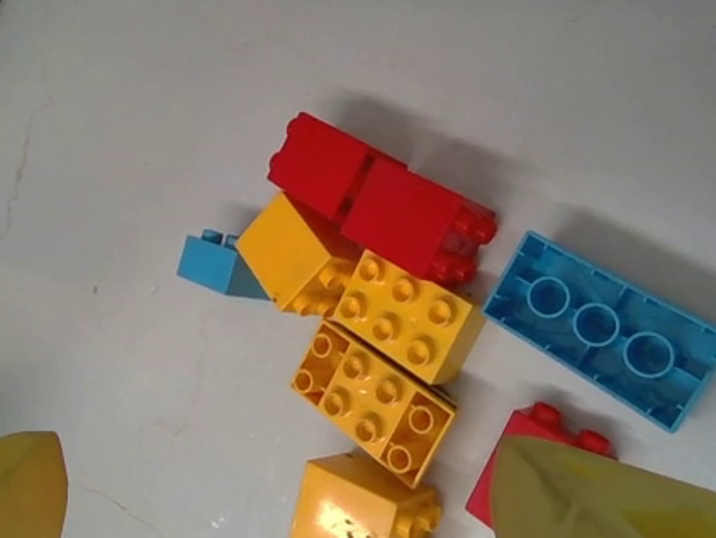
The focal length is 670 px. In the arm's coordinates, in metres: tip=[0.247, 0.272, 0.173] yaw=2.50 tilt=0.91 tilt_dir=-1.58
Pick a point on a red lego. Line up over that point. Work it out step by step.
Red lego: pixel (319, 165)
Where the gripper would land: (574, 419)
Error right in the image ≈ -0.078 m
Error up in the image ≈ 0.094 m
Image right, in the arm's axes = (cos(yaw), sin(yaw)) = (cos(2.50), sin(2.50)) = (-0.801, 0.598)
Image up, in the arm's axes = (-sin(yaw), cos(yaw)) = (-0.598, -0.801)
Move = error right × image right + error up × image up = -0.078 × (-0.801, 0.598) + 0.094 × (-0.598, -0.801) = (0.006, -0.122) m
New position = tip + move = (0.247, 0.272) + (0.006, -0.122) = (0.253, 0.150) m
Length of the move = √(0.006² + (-0.122)²) = 0.122 m
Lined up already (within 0.02 m)? 0.122 ≥ 0.02, so no
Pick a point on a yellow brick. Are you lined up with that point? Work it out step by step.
Yellow brick: pixel (402, 314)
Where the gripper would land: (574, 419)
Error right in the image ≈ -0.051 m
Error up in the image ≈ 0.036 m
Image right, in the arm's axes = (cos(yaw), sin(yaw)) = (cos(2.50), sin(2.50)) = (-0.801, 0.598)
Image up, in the arm's axes = (-sin(yaw), cos(yaw)) = (-0.598, -0.801)
Move = error right × image right + error up × image up = -0.051 × (-0.801, 0.598) + 0.036 × (-0.598, -0.801) = (0.019, -0.059) m
New position = tip + move = (0.247, 0.272) + (0.019, -0.059) = (0.266, 0.213) m
Length of the move = √(0.019² + (-0.059)²) = 0.062 m
Lined up (within 0.02 m)? 0.062 ≥ 0.02, so no
